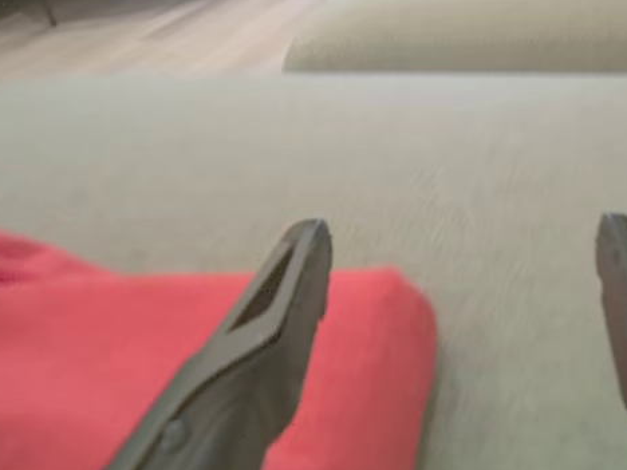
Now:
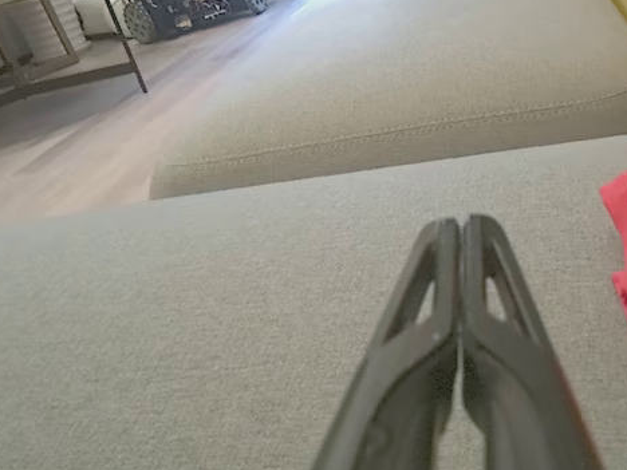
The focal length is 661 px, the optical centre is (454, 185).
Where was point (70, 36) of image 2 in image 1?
out of view
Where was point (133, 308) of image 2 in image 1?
[288, 173]
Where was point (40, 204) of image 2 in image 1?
[161, 71]
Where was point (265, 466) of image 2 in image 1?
[443, 363]
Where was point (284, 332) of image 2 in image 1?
[456, 224]
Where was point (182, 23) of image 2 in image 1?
out of view
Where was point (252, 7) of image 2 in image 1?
out of view
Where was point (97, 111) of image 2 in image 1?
out of view
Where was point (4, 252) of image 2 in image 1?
[151, 100]
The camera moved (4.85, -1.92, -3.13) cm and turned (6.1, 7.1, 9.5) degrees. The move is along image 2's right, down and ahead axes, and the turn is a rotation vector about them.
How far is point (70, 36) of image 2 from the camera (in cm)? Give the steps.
Same point in image 1: out of view, so can't triangulate
Depth ≈ 322.6 cm
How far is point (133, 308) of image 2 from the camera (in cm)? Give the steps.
Same point in image 1: (288, 173)
Lens distortion: small
Corrected for the turn = (288, 173) rotated by (-6.1, -7.1, -9.5) degrees = (203, 280)
Shift in x = 203 - 133 = 70 px
Pixels from centre = 203 - 454 = -251 px
Depth = (focal length * move right - pixels from centre * move ahead) / shift = (661 * 4.85 - (-251) * (-3.13)) / 70 = (3205.85 - 785.63) / 70 = 2420.22 / 70 = 34.6 cm
